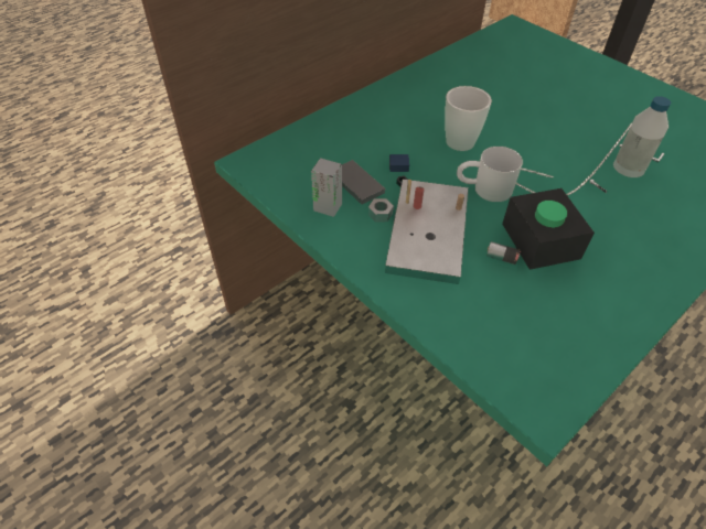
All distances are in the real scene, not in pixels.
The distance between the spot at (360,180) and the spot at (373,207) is 3.4 in.
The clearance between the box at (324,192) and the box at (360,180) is 1.1 in.
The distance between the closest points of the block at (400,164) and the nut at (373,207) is 3.9 in.
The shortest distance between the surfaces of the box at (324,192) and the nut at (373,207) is 2.2 in.
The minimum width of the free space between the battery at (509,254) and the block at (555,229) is 0.3 in.
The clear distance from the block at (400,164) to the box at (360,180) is 1.8 in.
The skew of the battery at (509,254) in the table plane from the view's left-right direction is 22°.
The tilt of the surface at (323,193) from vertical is 0°.
